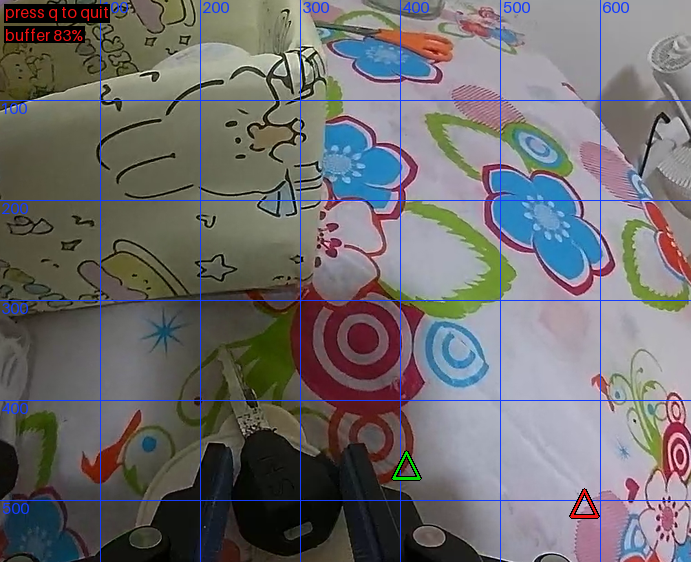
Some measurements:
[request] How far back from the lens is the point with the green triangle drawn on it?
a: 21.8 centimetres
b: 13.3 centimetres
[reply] b
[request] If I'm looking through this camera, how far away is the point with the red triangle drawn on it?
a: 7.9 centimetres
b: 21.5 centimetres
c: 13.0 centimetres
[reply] c
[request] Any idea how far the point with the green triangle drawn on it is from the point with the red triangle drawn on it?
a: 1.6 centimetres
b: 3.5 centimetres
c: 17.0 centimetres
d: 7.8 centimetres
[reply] d
